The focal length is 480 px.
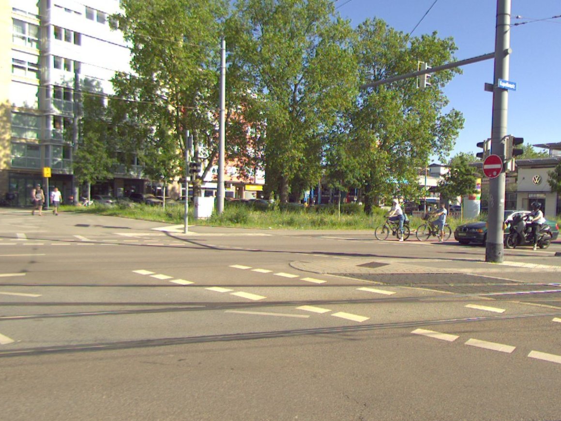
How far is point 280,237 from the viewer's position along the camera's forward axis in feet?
71.4

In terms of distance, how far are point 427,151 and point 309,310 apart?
122 ft

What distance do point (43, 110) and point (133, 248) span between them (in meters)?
39.3

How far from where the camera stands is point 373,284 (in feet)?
29.2

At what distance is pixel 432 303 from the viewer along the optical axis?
24.3ft

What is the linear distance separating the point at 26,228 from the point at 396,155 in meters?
31.8

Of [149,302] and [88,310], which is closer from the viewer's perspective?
[88,310]

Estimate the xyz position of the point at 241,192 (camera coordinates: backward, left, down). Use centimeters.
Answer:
(-6874, 534, -244)

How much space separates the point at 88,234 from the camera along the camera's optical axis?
2067cm

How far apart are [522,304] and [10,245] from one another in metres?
14.1

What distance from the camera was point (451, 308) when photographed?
22.8 feet

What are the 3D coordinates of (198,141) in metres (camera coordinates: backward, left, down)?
(-54.55, 8.98, -7.41)

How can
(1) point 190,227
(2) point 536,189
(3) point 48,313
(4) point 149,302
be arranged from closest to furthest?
1. (3) point 48,313
2. (4) point 149,302
3. (1) point 190,227
4. (2) point 536,189

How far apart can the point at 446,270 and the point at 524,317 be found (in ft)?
13.1

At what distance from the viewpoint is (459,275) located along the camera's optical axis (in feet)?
32.7

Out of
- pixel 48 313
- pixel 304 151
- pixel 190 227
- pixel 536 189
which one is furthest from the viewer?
pixel 536 189

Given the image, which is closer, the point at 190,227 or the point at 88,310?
the point at 88,310

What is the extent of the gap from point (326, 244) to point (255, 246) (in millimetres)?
2846

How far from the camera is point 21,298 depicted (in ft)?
24.8

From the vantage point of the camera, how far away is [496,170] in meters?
11.7

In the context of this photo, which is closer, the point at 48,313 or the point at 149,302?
the point at 48,313

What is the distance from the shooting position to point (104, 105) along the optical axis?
170 ft

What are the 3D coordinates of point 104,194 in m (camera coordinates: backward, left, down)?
(-46.70, 16.26, -1.38)
